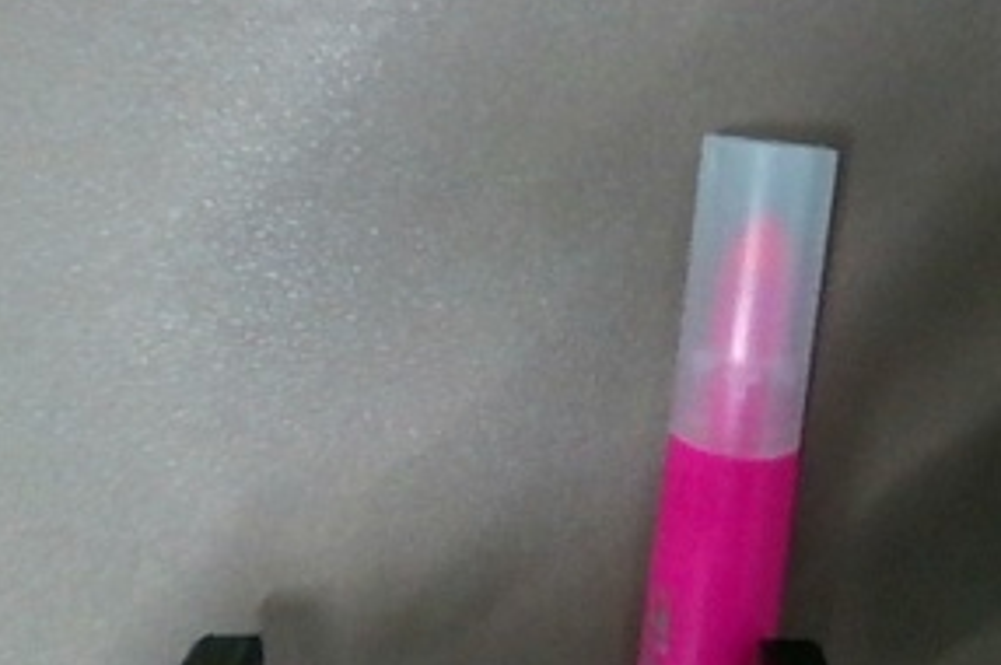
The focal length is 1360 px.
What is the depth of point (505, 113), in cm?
15.9
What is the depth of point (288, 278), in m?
0.161
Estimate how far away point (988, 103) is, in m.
0.157
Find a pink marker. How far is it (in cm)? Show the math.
Pixel: (764, 194)
Opposite edges: (648, 574), (780, 591)
Size in pixels = √((780 - 648)² + (591 - 574)²) = 133 px
Actual size ≈ 1.5 cm
Depth = focal length × actual size / size in pixels = 1360 × 1.5 / 133 = 15.3 cm
